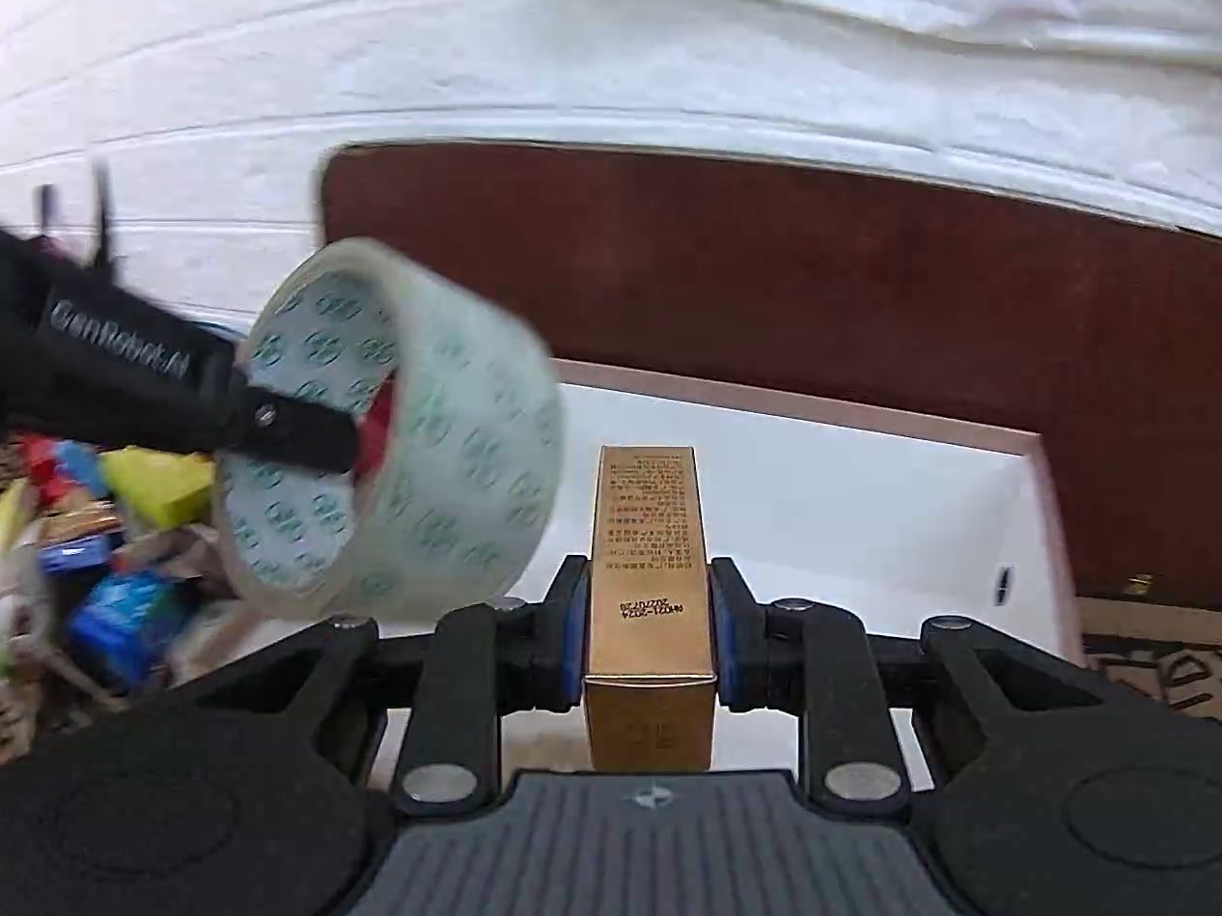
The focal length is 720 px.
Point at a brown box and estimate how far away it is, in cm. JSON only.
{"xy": [647, 652], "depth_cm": 9.5}
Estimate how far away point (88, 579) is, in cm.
33.1
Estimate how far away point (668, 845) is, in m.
0.05
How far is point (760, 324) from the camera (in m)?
0.38
